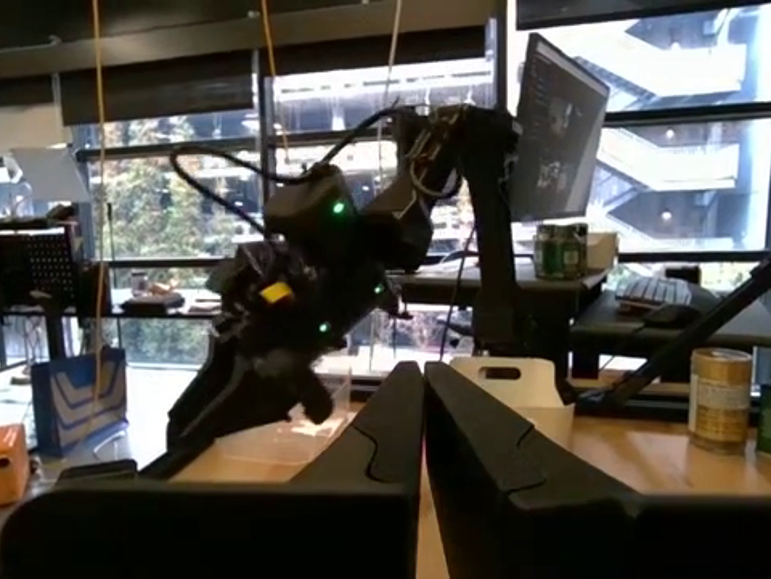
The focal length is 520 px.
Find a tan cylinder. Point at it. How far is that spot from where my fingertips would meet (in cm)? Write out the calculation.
Where the fingertips would meet: at (406, 386), depth ≈ 11.0 cm
Tan cylinder: at (723, 367), depth ≈ 58.6 cm
Ahead = object depth − fingertip depth = 58.6 − 11.0 = 47.6 cm
Right of the fingertips ≈ 40.6 cm
Down from the fingertips ≈ 6.3 cm
Total distance = √(ahead² + right² + down²) = √(47.6² + 40.6² + 6.3²) = 62.9 cm
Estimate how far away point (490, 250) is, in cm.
68.8
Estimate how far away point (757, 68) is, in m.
2.88
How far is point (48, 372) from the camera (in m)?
2.64
